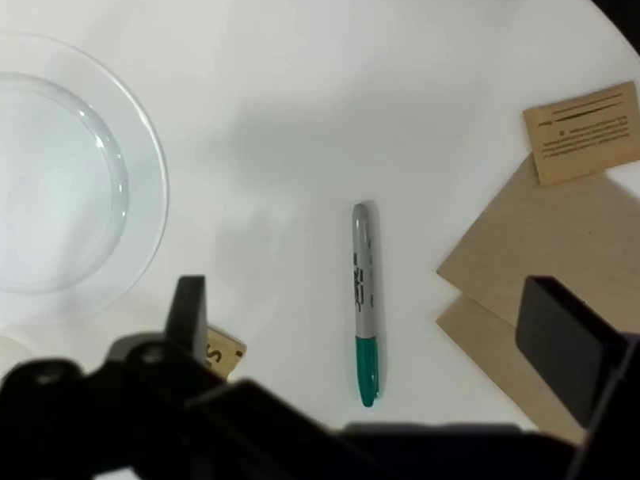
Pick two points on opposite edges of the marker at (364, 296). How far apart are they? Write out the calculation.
Actual size ~ 13.9 cm
Edges: (360, 203), (369, 406)
Size in pixels = sqrt((369 - 360)**2 + (406 - 203)**2) = 203 px
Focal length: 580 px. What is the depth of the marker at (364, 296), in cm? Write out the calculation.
Distance = focal length * actual size / size in pixels = 580 * 13.9 / 203 = 39.7 cm
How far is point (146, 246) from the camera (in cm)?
38.1
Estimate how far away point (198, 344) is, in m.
0.134
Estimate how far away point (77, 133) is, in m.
0.366
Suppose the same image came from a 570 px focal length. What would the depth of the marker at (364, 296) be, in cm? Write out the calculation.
Distance = focal length * actual size / size in pixels = 570 * 13.9 / 203 = 39.0 cm
